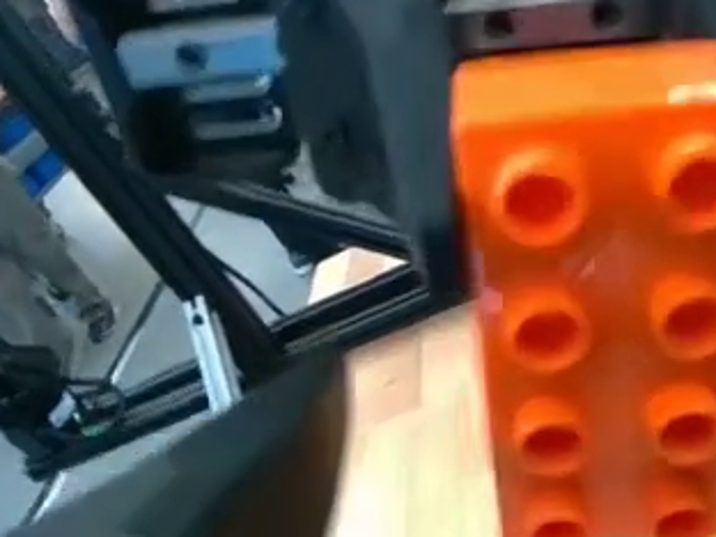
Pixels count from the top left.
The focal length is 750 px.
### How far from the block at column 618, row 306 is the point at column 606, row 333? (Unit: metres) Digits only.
0.004

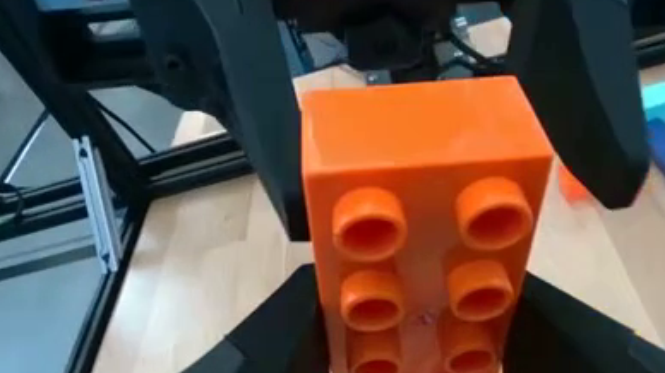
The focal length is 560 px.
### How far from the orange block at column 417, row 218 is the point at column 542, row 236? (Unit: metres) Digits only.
0.411

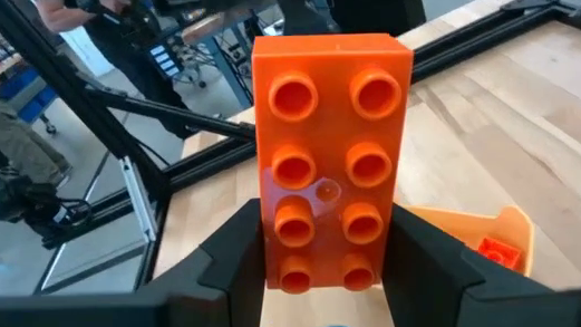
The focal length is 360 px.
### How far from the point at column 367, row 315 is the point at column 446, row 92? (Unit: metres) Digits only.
0.360

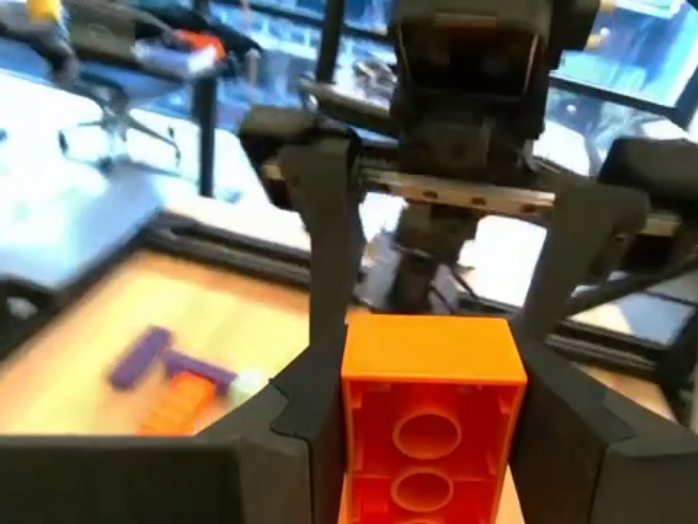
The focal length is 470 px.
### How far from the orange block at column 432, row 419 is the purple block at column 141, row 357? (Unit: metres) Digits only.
0.453

